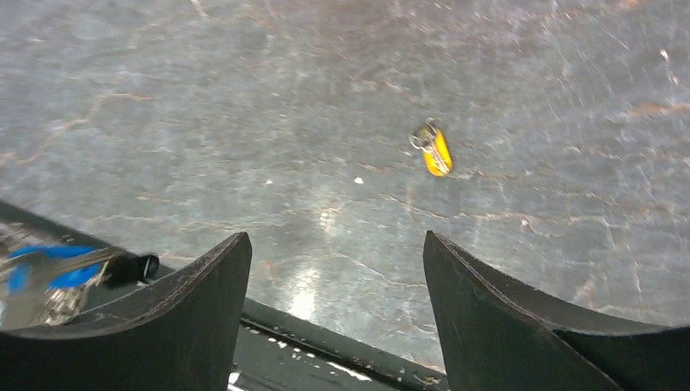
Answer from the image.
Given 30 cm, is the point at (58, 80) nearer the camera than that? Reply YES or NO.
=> NO
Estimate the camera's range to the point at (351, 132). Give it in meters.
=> ~0.407 m
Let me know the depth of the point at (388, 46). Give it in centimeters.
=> ~40.7 cm
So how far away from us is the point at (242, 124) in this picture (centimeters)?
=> ~44.2 cm
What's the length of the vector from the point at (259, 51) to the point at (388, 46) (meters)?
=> ~0.147 m
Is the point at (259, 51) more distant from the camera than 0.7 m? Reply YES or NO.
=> NO
